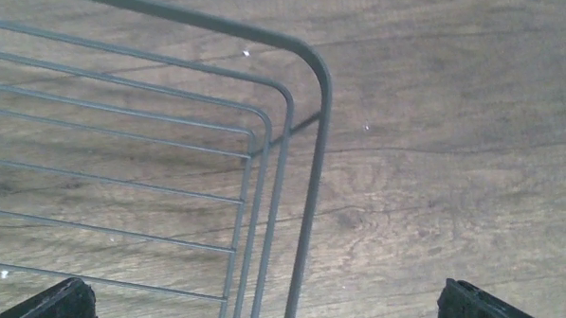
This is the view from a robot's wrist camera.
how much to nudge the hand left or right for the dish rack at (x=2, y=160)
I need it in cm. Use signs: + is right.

-17.2

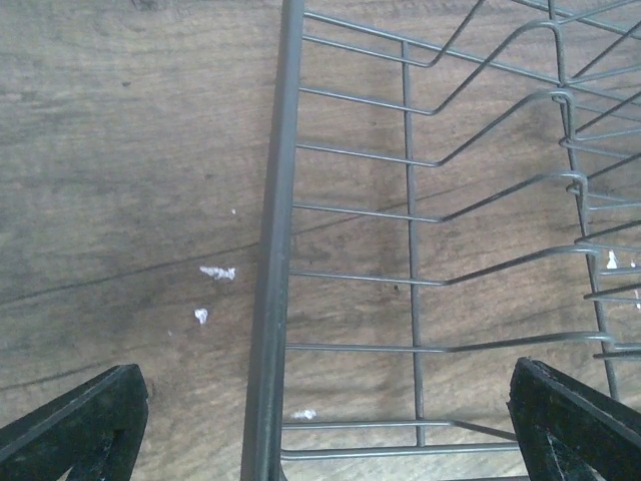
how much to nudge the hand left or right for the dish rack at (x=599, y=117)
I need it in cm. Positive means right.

18.9

